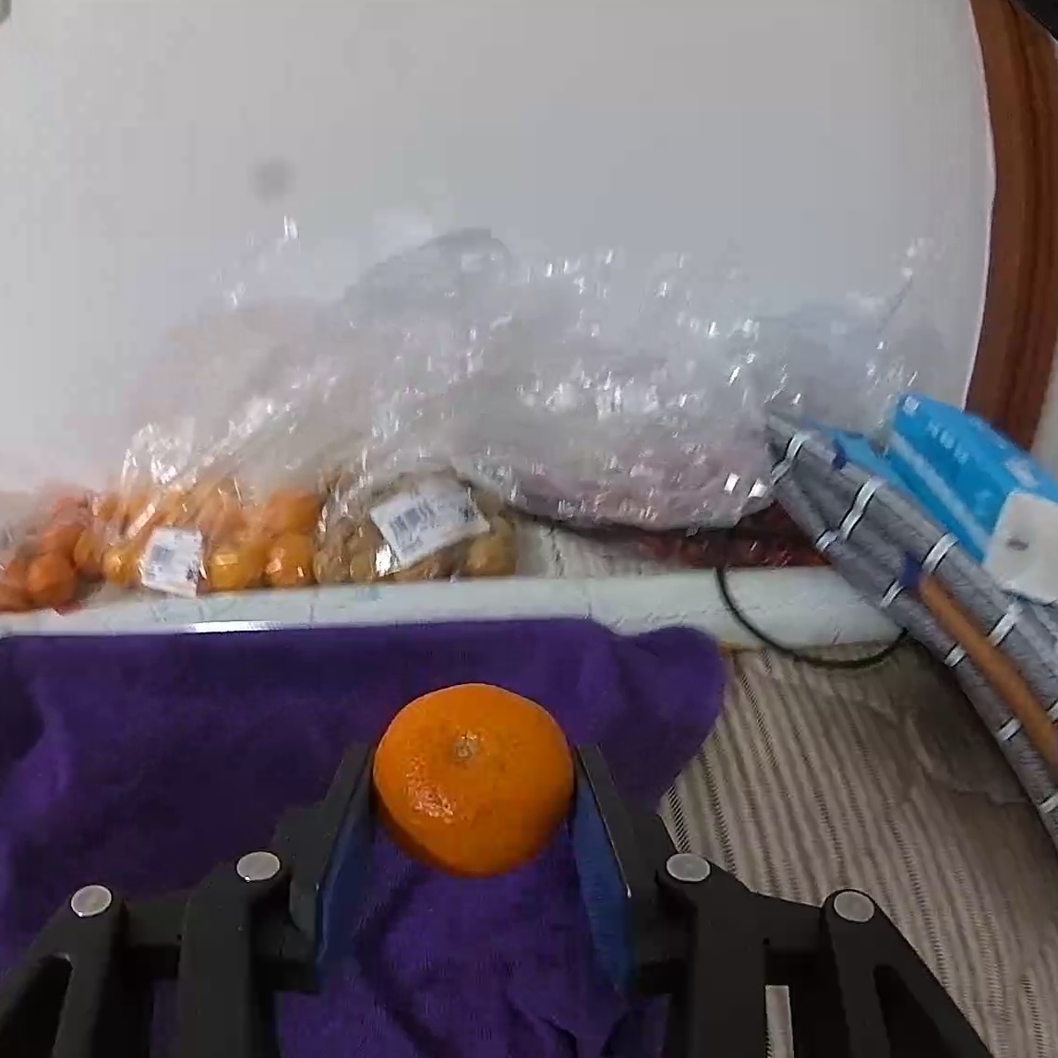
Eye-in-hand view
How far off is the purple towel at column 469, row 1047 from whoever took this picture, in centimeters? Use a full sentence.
Looking through the camera, the purple towel at column 469, row 1047 is about 13.4 cm away.
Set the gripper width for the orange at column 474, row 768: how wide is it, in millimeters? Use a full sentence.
To grasp the orange at column 474, row 768, the gripper must open about 38 mm.
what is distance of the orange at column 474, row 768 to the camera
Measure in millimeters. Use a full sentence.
Along the camera's viewing axis, the orange at column 474, row 768 is 102 mm out.
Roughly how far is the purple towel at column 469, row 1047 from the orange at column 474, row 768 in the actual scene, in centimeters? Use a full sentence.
Taking depth into account, the purple towel at column 469, row 1047 and the orange at column 474, row 768 are 10.6 cm apart.
